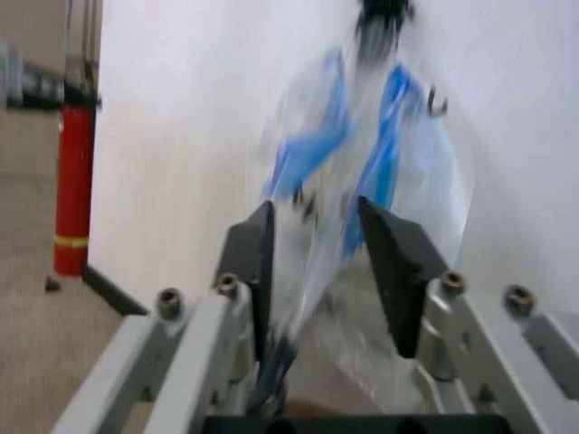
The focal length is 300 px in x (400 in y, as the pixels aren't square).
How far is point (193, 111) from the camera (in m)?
0.64
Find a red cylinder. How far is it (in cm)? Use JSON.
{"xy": [75, 149], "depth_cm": 84.9}
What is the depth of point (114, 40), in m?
0.81
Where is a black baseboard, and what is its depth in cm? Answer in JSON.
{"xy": [121, 302], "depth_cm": 81.6}
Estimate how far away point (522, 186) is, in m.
0.36
